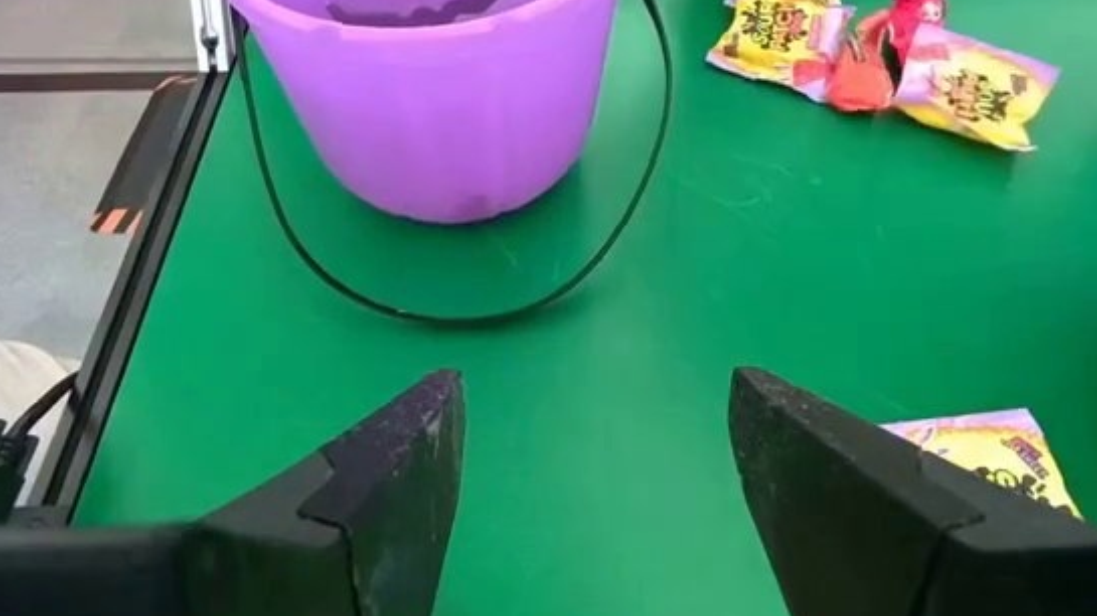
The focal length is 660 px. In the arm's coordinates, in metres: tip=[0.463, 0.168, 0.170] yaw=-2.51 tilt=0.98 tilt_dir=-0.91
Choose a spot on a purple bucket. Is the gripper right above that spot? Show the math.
Purple bucket: at (425, 57)
Spot straight below the gripper: (580, 601)
Offset right in the image ~ -0.049 m
Offset up in the image ~ 0.148 m
Image right, in the arm's axes = (cos(yaw), sin(yaw)) = (cos(-2.51), sin(-2.51)) = (-0.807, -0.590)
Image up, in the arm's axes = (-sin(yaw), cos(yaw)) = (0.590, -0.807)
Move = offset right * image right + offset up * image up = -0.049 * (-0.807, -0.590) + 0.148 * (0.590, -0.807) = (0.127, -0.091) m
Goal = tip + move = (0.463, 0.168) + (0.127, -0.091) = (0.590, 0.077) m
Length of the move = sqrt(0.127**2 + (-0.091)**2) = 0.156 m
Lined up (within 0.02 m)? 0.156 >= 0.02, so no
